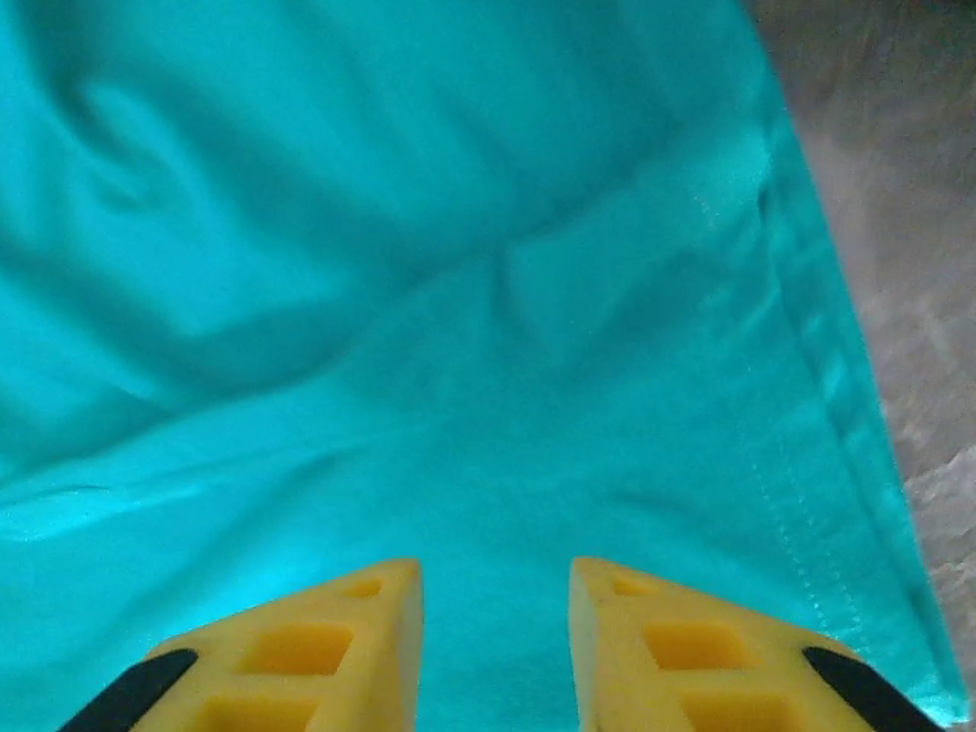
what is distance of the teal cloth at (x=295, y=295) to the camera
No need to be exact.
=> Along the camera's viewing axis, the teal cloth at (x=295, y=295) is 150 mm out.
